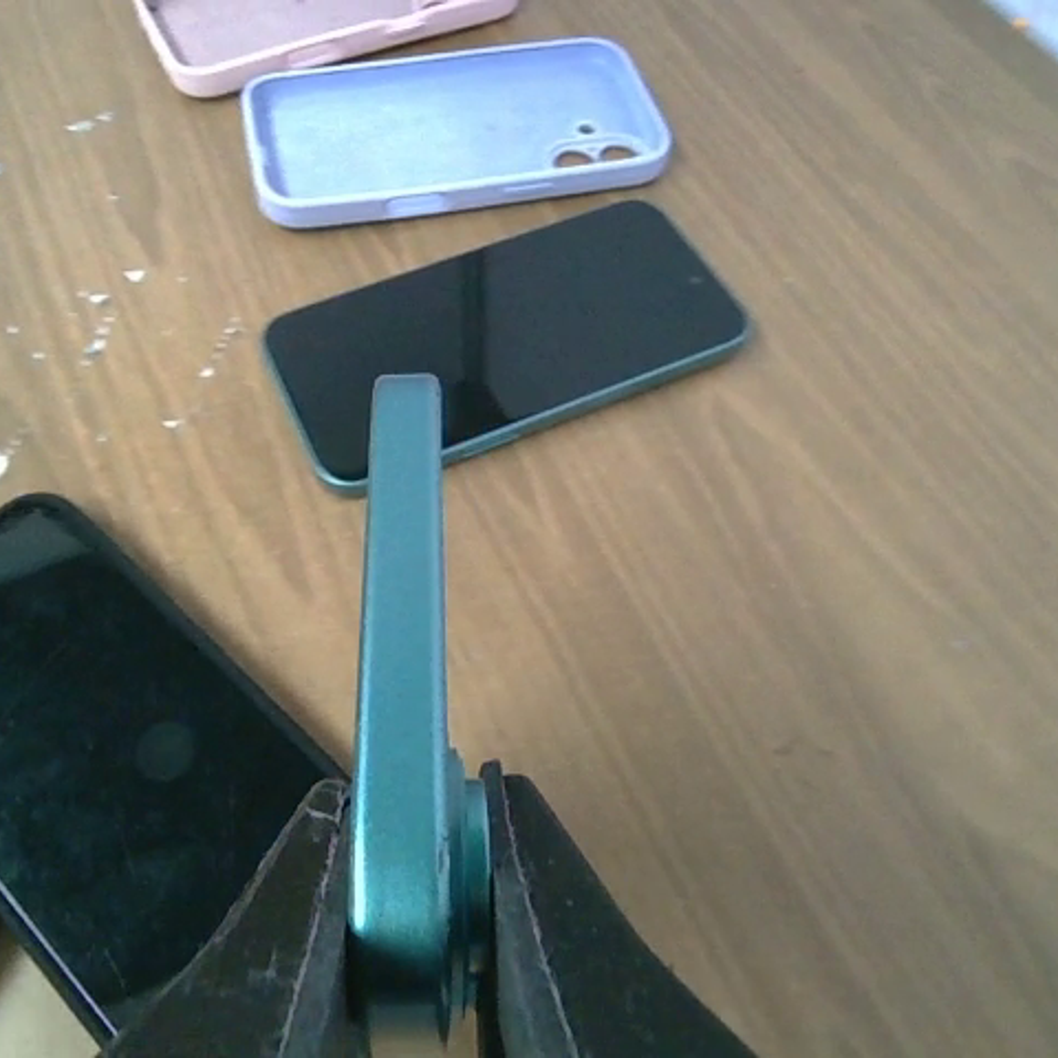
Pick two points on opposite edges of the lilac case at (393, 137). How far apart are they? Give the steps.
True span ≈ 15.2 cm
Edge pixels: (250, 156), (657, 105)
Span in the image = sqrt((657 - 250)^2 + (156 - 105)^2) = 410 px
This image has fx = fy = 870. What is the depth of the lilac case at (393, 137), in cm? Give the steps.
Distance from the camera = focal length * true span / span in the image = 870 * 15.2 / 410 = 32.3 cm
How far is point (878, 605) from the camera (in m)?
0.239
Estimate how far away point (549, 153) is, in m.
0.319
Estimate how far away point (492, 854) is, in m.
0.073
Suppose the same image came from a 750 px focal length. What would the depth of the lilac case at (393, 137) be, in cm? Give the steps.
Distance from the camera = focal length * true span / span in the image = 750 * 15.2 / 410 = 27.8 cm
